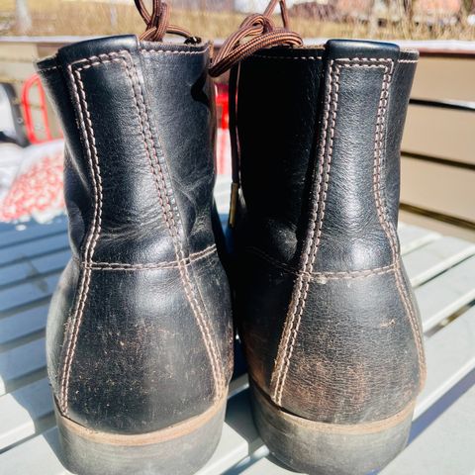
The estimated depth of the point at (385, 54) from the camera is 26 cm.
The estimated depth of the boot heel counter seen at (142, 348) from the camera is 28 cm.
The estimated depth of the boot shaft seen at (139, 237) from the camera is 28 cm.
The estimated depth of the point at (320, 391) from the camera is 29 cm.
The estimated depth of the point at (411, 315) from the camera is 30 cm.
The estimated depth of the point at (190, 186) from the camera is 29 cm.
